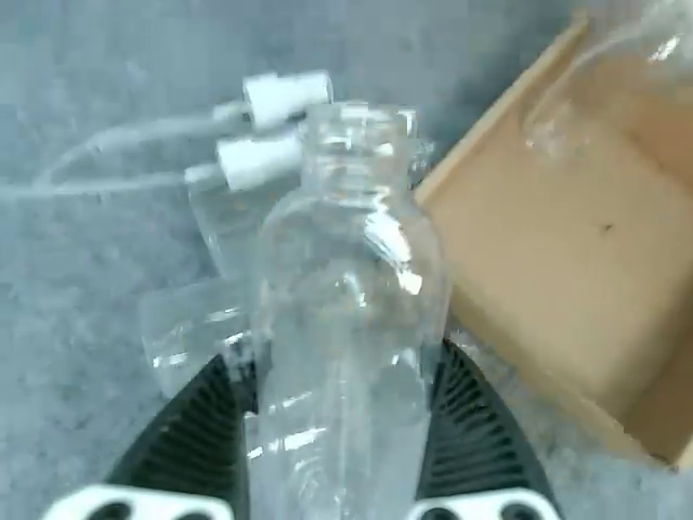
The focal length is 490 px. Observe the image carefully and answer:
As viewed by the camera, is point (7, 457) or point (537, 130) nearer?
point (7, 457)

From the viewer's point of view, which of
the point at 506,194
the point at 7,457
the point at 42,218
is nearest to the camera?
the point at 7,457

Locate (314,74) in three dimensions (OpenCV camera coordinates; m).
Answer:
(-0.023, -0.097, 0.255)

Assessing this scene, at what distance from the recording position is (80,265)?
0.715ft

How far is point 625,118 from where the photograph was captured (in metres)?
0.266

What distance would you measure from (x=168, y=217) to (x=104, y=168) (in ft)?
0.125

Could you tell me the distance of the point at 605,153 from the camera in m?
0.264

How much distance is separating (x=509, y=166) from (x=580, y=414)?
12.5 centimetres

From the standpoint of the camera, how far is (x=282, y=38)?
0.258 metres

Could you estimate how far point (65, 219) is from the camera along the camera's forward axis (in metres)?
0.222

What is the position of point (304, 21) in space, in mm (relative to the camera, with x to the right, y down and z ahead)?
(-29, -128, 262)

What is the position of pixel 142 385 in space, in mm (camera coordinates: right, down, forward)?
(-92, 53, 209)

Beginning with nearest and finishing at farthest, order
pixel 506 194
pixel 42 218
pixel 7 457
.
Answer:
pixel 7 457
pixel 42 218
pixel 506 194

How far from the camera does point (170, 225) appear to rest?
0.745 ft

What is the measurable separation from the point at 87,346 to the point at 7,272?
0.049m

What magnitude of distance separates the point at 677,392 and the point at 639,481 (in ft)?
0.149

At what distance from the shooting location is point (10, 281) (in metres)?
0.213

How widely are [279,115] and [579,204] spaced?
15.9 cm

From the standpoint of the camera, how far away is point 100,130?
0.234 m

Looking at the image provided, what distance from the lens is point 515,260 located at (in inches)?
9.56

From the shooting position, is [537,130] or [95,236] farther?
[537,130]

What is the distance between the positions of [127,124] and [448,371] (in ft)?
0.664

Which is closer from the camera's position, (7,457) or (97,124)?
(7,457)
